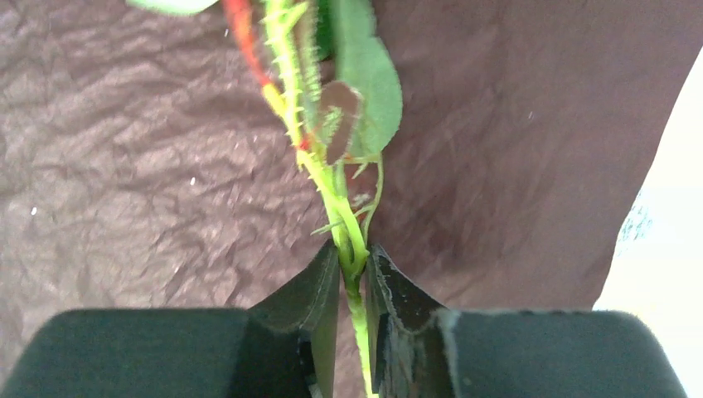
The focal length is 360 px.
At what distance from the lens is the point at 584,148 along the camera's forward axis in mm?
142

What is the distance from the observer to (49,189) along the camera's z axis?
5.83 inches

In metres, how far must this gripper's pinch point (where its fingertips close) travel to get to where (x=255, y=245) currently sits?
0.04

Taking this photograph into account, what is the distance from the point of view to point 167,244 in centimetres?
15.3

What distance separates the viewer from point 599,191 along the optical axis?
14.6 centimetres

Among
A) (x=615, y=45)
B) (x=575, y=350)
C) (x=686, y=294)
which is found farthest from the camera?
(x=686, y=294)

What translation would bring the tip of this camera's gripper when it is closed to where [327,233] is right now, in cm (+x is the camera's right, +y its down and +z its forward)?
(-1.1, -0.6, 0.0)

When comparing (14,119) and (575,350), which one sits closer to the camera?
(575,350)

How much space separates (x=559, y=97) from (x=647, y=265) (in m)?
0.08

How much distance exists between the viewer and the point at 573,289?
0.16 meters

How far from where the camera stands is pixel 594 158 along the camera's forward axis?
0.14 metres

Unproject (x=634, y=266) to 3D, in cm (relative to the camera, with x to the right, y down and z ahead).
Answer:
(12.1, 2.7, 15.3)

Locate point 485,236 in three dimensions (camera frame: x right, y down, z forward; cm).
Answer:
(5.5, 1.4, 15.1)

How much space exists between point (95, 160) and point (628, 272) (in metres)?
0.23

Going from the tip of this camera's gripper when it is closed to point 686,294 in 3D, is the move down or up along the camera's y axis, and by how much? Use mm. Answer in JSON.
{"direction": "down", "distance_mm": 22}

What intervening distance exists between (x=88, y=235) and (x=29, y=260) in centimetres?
3.0

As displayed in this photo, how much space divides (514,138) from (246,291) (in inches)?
5.09

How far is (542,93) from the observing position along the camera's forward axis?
0.14 metres

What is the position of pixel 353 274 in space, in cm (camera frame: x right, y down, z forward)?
(-0.1, 2.6, 13.0)

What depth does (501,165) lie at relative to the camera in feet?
0.47

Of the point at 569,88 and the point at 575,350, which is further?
the point at 569,88

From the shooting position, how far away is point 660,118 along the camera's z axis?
0.14 meters

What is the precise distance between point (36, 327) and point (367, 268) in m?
0.10

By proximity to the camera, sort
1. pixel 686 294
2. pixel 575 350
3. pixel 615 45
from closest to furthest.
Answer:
1. pixel 575 350
2. pixel 615 45
3. pixel 686 294

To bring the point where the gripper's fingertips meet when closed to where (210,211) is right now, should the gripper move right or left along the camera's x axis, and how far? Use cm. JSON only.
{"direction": "left", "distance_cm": 5.9}

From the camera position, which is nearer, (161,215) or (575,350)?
(575,350)

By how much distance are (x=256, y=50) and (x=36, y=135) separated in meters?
0.10
